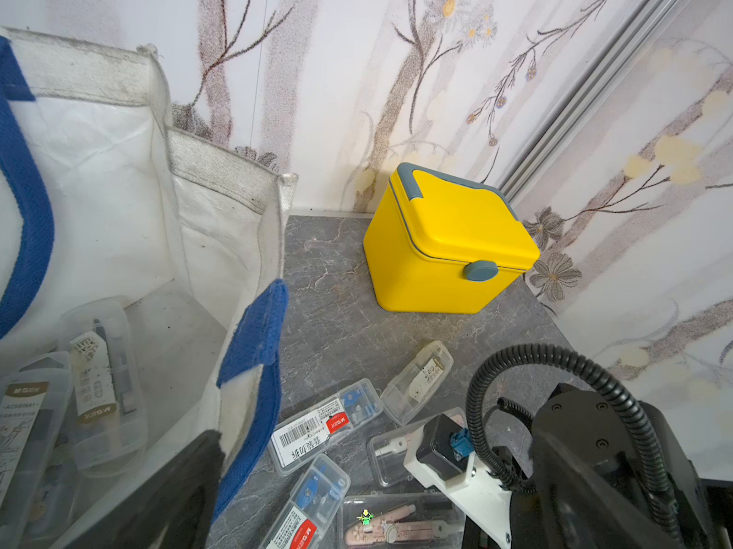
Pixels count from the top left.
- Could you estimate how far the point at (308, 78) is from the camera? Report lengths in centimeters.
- 39.9 cm
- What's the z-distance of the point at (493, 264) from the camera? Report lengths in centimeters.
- 39.5 cm
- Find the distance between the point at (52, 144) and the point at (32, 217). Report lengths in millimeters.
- 49 mm
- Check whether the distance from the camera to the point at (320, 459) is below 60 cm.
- yes
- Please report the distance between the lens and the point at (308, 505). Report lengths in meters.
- 0.266 m
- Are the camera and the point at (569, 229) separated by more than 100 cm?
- no
